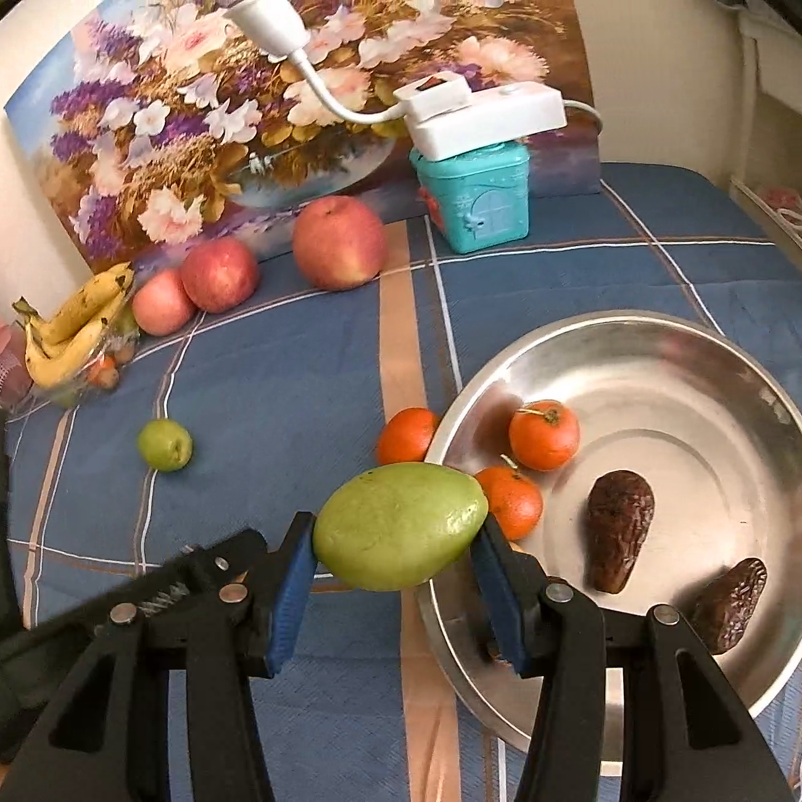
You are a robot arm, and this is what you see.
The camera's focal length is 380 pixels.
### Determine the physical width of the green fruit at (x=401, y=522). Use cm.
Best guess: 4.8 centimeters.

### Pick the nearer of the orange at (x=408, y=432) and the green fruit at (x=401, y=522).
The green fruit.

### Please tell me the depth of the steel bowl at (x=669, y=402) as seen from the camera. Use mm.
Its depth is about 174 millimeters.

